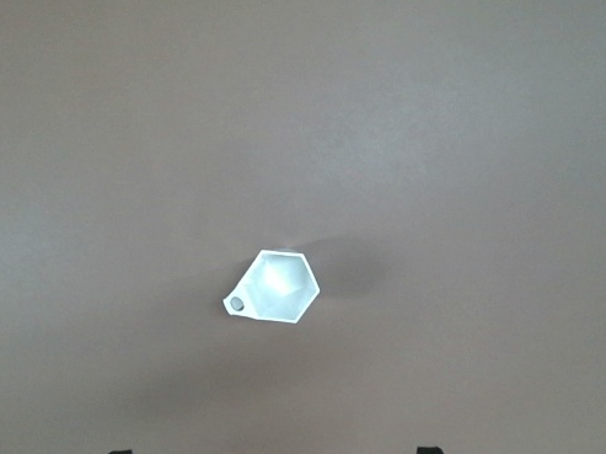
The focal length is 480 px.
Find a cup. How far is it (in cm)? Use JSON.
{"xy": [277, 288], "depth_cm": 60.2}
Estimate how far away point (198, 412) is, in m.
0.644
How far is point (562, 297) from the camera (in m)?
0.599
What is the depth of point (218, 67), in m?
0.566
